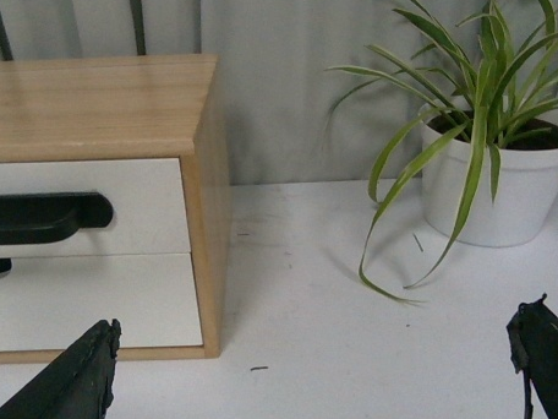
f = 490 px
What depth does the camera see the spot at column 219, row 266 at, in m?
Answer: 0.47 meters
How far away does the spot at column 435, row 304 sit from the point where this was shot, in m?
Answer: 0.52 meters
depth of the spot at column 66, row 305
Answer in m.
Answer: 0.40 meters
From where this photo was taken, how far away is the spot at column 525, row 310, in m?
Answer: 0.10 meters
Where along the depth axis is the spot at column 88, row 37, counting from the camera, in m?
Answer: 0.58 meters
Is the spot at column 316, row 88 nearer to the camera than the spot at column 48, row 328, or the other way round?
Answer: The spot at column 48, row 328
